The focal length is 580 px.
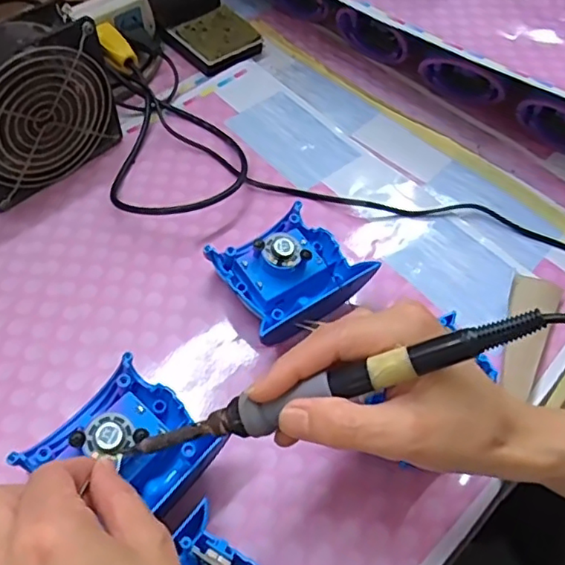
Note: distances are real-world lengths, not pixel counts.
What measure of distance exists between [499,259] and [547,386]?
0.329 feet

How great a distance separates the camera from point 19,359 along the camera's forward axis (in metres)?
0.385

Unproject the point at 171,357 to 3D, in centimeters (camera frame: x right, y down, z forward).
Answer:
(-7.3, 4.9, 39.1)

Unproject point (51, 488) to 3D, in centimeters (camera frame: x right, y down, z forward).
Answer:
(-9.0, 8.0, 23.7)

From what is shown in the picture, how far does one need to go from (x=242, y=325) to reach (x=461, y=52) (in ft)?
0.947

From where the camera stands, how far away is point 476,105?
536mm

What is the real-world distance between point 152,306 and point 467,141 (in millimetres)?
313

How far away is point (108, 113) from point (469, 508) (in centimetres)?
38.3

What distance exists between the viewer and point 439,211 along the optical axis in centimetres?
46.3

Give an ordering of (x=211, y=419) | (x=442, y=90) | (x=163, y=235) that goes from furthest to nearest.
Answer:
(x=442, y=90)
(x=163, y=235)
(x=211, y=419)

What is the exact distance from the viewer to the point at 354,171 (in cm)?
49.0

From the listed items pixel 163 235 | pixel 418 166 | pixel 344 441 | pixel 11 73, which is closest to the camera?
pixel 344 441

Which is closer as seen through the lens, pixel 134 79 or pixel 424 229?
pixel 424 229

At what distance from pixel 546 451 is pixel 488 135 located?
13.19 inches

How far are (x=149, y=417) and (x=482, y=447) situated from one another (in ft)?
0.594

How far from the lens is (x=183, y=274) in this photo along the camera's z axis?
423 millimetres

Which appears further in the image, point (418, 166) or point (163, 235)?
point (418, 166)

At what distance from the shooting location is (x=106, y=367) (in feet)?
1.260

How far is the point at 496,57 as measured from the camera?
46.8 centimetres

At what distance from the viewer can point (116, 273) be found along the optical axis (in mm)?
422

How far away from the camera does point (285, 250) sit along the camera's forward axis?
1.266 feet

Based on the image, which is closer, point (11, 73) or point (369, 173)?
point (11, 73)

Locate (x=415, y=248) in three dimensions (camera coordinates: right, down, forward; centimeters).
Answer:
(10.1, -2.6, 44.2)
